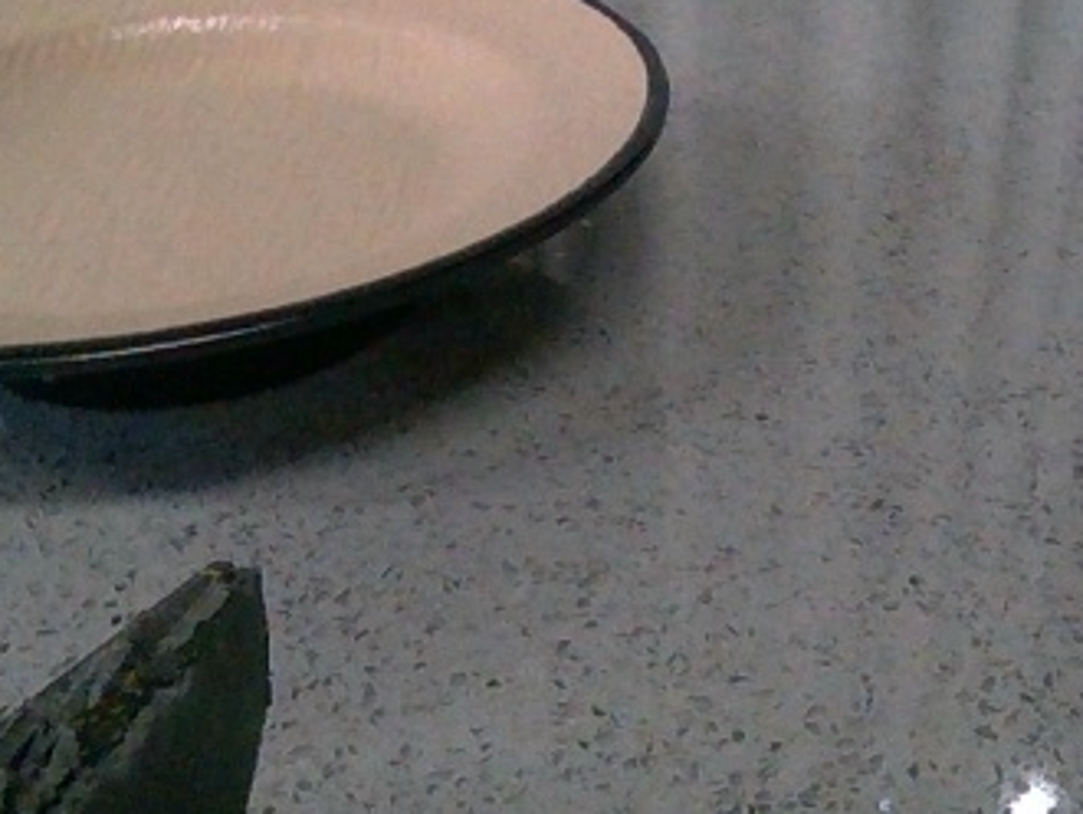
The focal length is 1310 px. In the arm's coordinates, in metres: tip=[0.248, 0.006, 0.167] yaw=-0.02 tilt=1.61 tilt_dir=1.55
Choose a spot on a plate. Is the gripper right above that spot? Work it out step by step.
Plate: pixel (41, 172)
Where the gripper would land: below the picture
Error right in the picture ≈ -0.164 m
Error up in the picture ≈ 0.221 m
Picture right, in the arm's axes = (cos(yaw), sin(yaw)) = (cos(-0.02), sin(-0.02)) = (1.000, -0.020)
Picture up, in the arm's axes = (-sin(yaw), cos(yaw)) = (0.020, 1.000)
Move = error right × picture right + error up × picture up = -0.164 × (1.000, -0.020) + 0.221 × (0.020, 1.000) = (-0.160, 0.224) m
Goal = tip + move = (0.248, 0.006) + (-0.160, 0.224) = (0.088, 0.230) m
Length of the move = √((-0.160)² + 0.224²) = 0.275 m
Lined up (within 0.02 m)? 0.275 ≥ 0.02, so no
